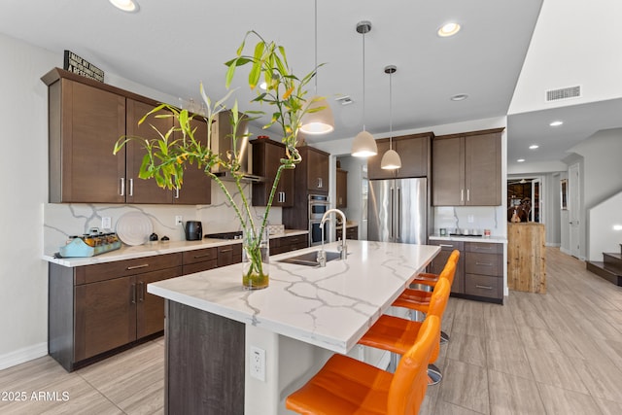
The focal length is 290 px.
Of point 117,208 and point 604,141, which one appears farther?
point 604,141

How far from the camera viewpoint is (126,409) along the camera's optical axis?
1.83 meters

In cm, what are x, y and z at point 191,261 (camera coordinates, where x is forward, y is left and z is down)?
(299, 124, 57)

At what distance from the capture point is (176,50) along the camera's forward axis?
100 inches

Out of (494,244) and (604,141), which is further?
(604,141)

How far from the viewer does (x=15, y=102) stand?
238cm

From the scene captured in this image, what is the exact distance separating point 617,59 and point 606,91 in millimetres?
371

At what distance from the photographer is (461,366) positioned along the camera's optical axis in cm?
233

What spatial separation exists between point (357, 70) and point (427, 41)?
69 centimetres

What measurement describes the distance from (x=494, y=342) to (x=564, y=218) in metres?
7.56

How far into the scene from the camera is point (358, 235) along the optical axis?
670cm

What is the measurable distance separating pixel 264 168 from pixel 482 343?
345 cm

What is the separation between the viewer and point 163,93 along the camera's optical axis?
3.47m

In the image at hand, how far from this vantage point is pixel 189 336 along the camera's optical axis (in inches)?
54.9

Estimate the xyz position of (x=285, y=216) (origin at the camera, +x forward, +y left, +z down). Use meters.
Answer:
(5.19, 0.47, 0.16)

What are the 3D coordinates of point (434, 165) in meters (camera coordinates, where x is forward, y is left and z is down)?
(4.45, -1.92, -0.65)

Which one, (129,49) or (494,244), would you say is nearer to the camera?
(129,49)

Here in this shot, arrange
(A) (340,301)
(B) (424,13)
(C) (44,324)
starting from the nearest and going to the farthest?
(A) (340,301)
(B) (424,13)
(C) (44,324)

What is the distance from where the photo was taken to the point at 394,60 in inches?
105

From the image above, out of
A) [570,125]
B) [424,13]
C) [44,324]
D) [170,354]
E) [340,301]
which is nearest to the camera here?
[340,301]

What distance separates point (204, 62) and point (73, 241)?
194 cm

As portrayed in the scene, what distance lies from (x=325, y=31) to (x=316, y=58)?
257 mm

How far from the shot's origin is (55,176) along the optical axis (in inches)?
96.0
